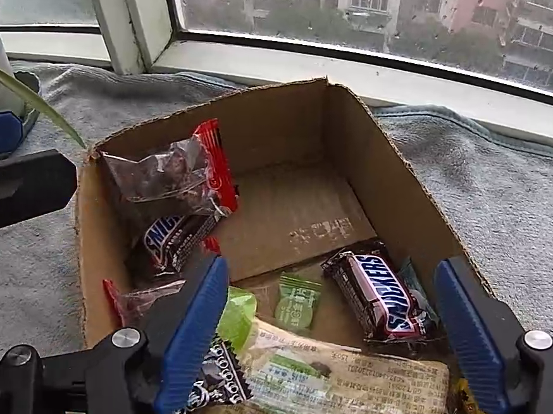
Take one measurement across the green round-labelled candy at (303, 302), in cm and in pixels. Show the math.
Actual size ≈ 2.3 cm
Endpoints: (277, 299), (318, 305)
Size in the image = √((318 - 277)² + (305 - 299)²) = 41 px
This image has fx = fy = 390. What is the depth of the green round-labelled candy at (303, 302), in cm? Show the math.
Depth = focal length · actual size / size in the image = 390 · 2.3 / 41 = 21.9 cm
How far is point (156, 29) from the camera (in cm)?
32.1
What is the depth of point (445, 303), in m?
0.104
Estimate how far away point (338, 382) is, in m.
0.148
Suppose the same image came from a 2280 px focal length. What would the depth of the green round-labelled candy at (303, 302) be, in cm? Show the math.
Depth = focal length · actual size / size in the image = 2280 · 2.3 / 41 = 127.9 cm
